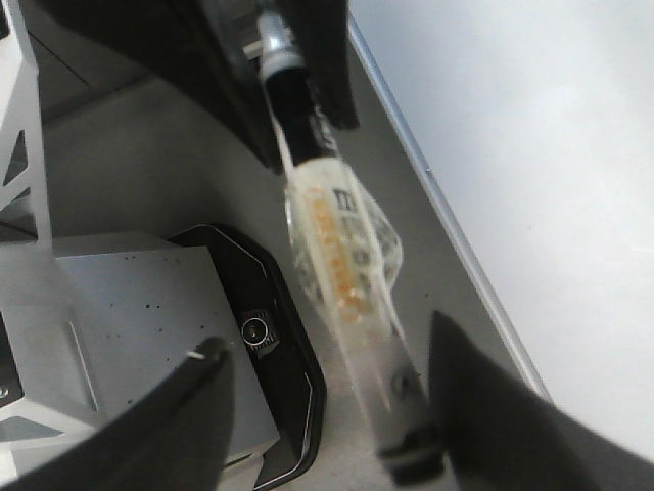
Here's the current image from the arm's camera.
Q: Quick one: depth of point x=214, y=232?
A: 41 inches
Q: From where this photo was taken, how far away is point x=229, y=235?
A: 42 inches
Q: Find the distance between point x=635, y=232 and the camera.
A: 12 inches
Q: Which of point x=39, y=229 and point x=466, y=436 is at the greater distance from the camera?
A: point x=39, y=229
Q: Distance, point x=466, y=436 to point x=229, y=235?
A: 39 inches
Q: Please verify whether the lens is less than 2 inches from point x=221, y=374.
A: no
